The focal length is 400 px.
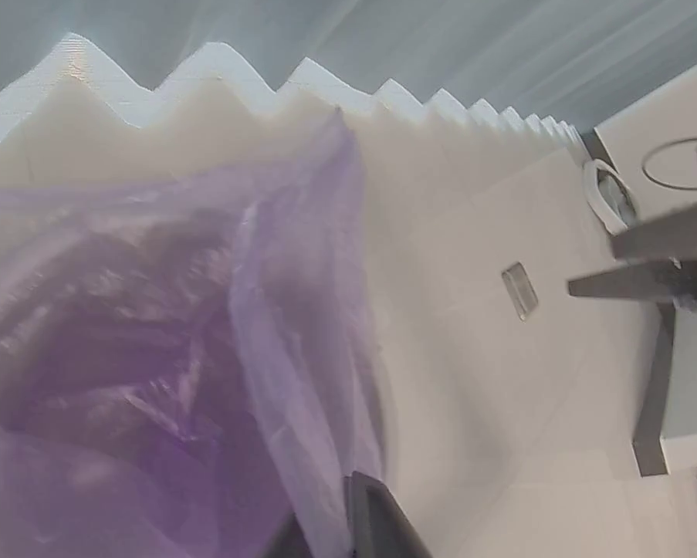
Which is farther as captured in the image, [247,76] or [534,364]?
[534,364]

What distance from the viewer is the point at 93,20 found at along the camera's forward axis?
35.5 cm

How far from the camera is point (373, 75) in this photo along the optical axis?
718mm

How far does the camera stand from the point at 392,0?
0.496 metres

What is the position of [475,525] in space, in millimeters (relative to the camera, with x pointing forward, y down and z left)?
(574, 399, -207)

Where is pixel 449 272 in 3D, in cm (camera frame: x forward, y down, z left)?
(74.0, -1.1, -19.0)

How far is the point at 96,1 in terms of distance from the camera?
1.089 ft

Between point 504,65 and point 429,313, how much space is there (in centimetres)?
59.8

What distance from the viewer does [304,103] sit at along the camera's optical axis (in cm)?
67.8

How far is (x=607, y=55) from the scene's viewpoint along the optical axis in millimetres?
921

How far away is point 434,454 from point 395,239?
1.168ft

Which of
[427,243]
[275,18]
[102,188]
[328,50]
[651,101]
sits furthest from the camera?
[651,101]

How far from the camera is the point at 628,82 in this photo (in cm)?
122.0

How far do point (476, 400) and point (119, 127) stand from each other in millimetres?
687

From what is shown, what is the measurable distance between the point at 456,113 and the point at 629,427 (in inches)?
42.75

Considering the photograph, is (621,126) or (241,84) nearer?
(241,84)

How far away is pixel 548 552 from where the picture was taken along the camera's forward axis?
0.657 meters

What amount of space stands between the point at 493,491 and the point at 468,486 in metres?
0.069

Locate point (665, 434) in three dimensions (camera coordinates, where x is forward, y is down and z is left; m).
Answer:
(0.991, 0.474, -0.975)

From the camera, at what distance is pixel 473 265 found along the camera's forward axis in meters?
0.795

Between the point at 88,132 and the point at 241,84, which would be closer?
the point at 88,132

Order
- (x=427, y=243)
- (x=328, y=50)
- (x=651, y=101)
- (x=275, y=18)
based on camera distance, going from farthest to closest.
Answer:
1. (x=651, y=101)
2. (x=427, y=243)
3. (x=328, y=50)
4. (x=275, y=18)

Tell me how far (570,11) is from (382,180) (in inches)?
20.81
